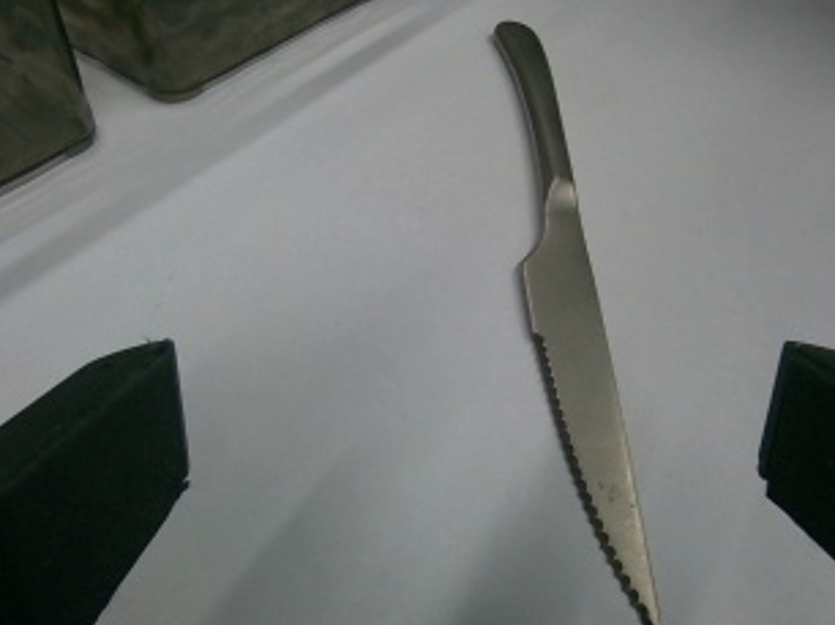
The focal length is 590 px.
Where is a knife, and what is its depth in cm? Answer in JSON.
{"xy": [563, 301], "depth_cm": 16.7}
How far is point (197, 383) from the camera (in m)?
0.141
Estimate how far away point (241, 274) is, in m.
0.161
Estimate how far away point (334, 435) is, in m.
0.137
